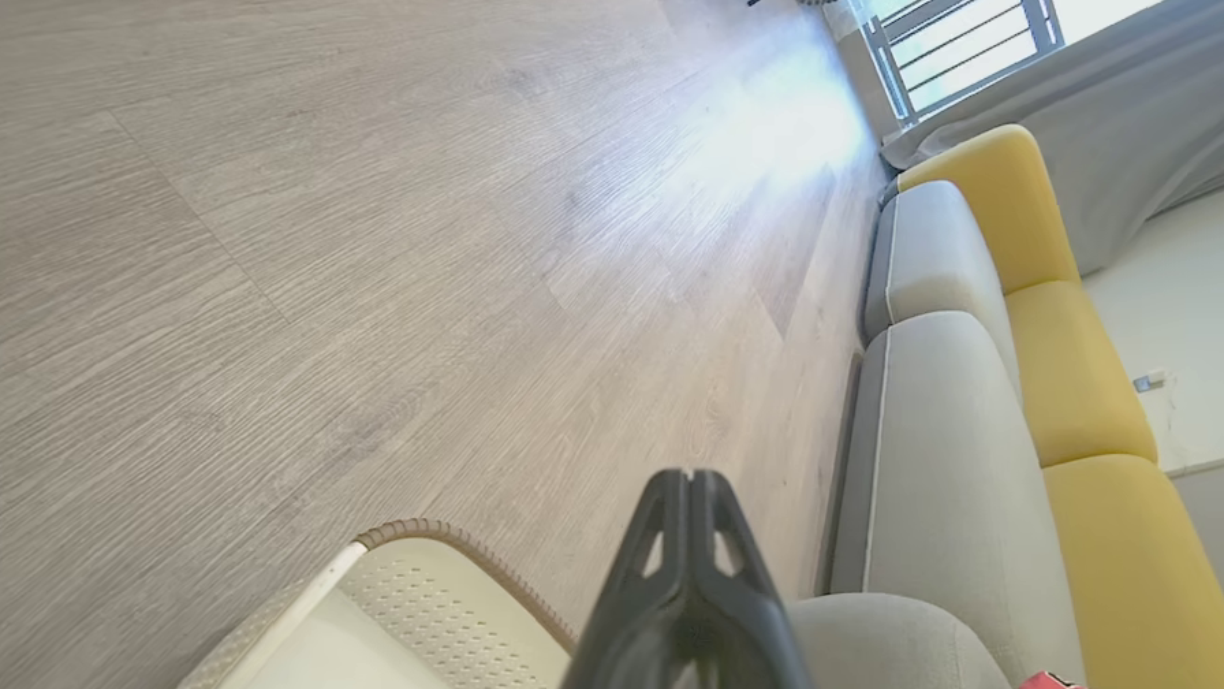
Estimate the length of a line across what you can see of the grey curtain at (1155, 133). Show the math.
Real size: about 91.7 cm
Endpoints: (1104, 31), (1189, 200)
Size in pixels = sqrt((1189 - 1104)^2 + (200 - 31)^2) = 189 px
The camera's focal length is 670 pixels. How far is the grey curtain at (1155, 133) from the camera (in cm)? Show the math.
Distance = focal length * real size / size in pixels = 670 * 91.7 / 189 = 325.1 cm
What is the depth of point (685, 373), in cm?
105.5
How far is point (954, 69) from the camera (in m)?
3.50
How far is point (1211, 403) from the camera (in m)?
2.28
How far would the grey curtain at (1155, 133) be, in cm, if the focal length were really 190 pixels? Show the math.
Distance = focal length * real size / size in pixels = 190 * 91.7 / 189 = 92.2 cm
